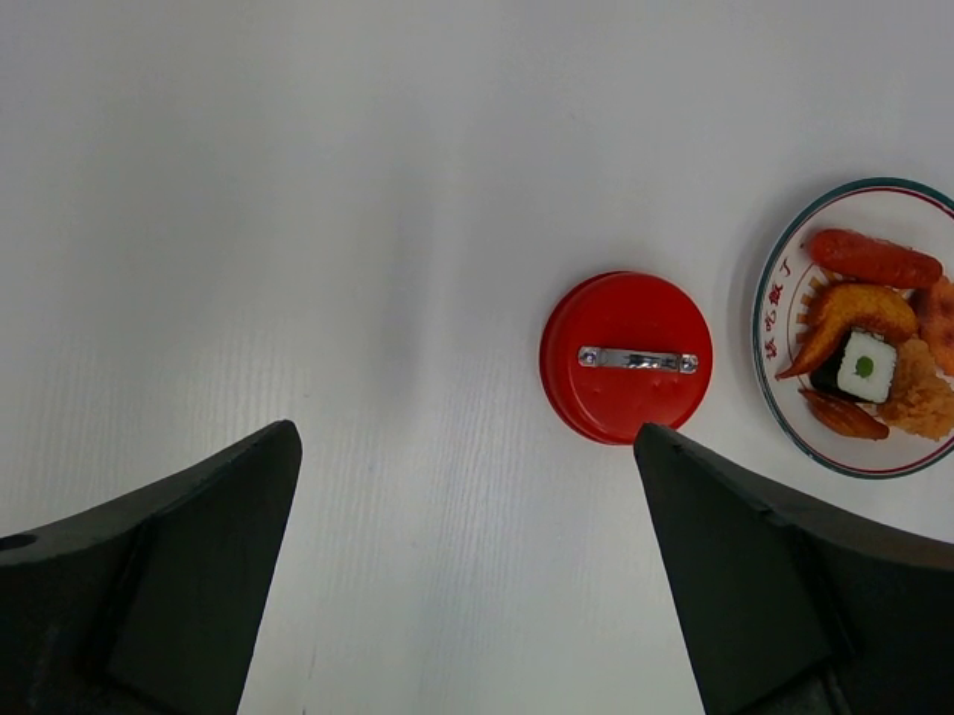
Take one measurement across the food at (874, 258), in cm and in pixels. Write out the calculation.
Actual size ≈ 2.6 cm
Endpoints: (868, 280), (880, 240)
Apparent size = √((880 - 868)² + (280 - 240)²) = 42 px
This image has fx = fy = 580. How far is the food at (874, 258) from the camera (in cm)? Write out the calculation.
Distance from the camera = focal length × actual size / apparent size = 580 × 2.6 / 42 = 35.9 cm
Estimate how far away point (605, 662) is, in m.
0.379
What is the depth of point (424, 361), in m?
0.349
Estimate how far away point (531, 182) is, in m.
0.356
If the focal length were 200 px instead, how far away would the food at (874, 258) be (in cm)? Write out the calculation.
Distance from the camera = focal length × actual size / apparent size = 200 × 2.6 / 42 = 12.4 cm
